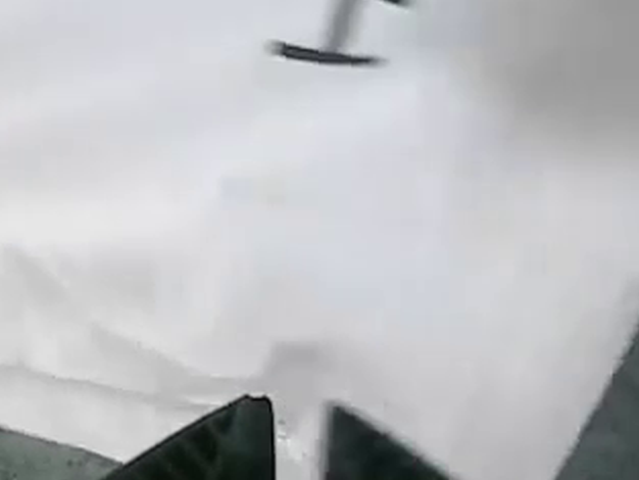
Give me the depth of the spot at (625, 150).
17.2 centimetres.
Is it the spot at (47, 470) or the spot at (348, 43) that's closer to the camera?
The spot at (348, 43).
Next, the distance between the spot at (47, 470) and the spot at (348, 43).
12.8 centimetres.
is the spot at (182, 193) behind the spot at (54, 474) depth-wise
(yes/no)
No.
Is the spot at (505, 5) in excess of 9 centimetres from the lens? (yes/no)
Yes.
